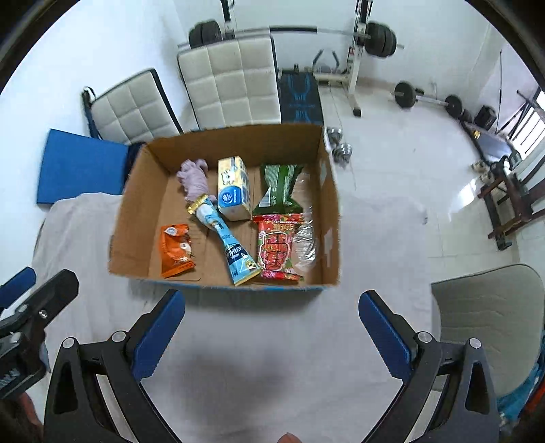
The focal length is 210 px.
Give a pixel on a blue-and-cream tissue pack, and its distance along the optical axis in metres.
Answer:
(233, 192), 0.317 metres

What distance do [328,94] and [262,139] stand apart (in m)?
1.634

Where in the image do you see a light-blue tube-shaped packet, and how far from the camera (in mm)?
[224,238], 305 mm

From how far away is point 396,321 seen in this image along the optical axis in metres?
0.075

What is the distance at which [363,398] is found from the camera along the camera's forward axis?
24.3 cm

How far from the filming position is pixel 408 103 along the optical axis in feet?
4.317

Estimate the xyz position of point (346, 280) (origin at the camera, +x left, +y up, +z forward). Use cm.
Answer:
(-12.1, -8.0, 32.0)

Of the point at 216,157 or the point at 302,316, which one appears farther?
the point at 216,157

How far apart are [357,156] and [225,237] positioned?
123.4 centimetres

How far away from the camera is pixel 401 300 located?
0.297 metres

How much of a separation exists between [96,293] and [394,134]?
1887 mm

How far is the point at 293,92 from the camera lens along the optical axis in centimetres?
125.4

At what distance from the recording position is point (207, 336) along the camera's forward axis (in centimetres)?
30.3

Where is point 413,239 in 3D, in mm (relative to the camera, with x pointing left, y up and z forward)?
(-269, -15, 334)

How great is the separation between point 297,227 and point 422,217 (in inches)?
10.78

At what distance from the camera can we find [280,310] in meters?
0.314

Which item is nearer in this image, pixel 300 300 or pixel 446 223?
pixel 300 300

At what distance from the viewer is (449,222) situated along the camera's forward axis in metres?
1.042

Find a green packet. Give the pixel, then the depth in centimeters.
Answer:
[280,185], 32.4 centimeters

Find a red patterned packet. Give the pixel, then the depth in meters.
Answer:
[278, 246], 0.311 meters

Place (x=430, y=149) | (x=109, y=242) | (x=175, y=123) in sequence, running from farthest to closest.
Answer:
(x=430, y=149), (x=175, y=123), (x=109, y=242)

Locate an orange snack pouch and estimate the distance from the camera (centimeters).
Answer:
[176,250], 31.6 centimeters
